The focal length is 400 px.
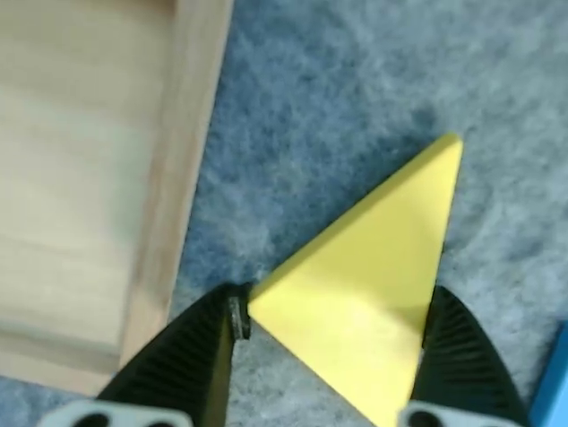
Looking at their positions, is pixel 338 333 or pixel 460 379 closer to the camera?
pixel 460 379

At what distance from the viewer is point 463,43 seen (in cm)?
9.0

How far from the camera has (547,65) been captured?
0.299 ft

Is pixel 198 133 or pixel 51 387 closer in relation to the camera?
pixel 198 133

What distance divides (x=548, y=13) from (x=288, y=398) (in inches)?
4.97

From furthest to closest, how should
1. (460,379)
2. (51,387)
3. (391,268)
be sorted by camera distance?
(51,387), (391,268), (460,379)

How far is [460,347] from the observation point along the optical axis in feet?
0.29

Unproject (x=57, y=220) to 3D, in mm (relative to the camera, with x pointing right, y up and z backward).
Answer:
(-59, -2, -108)

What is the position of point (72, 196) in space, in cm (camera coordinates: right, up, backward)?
(-5.4, 0.4, -10.6)

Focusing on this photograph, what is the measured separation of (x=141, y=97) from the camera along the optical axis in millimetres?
96

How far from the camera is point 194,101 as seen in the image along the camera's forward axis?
0.09 metres

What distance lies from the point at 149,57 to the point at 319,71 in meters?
0.04

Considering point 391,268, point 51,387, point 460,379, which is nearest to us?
point 460,379

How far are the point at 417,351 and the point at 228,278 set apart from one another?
5.6cm

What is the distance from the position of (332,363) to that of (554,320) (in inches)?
2.62

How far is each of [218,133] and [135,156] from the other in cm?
2.1

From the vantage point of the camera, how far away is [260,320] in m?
0.11

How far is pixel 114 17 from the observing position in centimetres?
9.0

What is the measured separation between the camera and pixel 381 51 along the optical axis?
91 millimetres

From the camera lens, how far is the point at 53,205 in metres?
0.11

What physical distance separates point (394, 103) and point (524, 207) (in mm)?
45

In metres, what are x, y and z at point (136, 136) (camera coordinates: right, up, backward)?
(-0.036, 0.019, -0.099)

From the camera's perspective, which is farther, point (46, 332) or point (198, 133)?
point (46, 332)
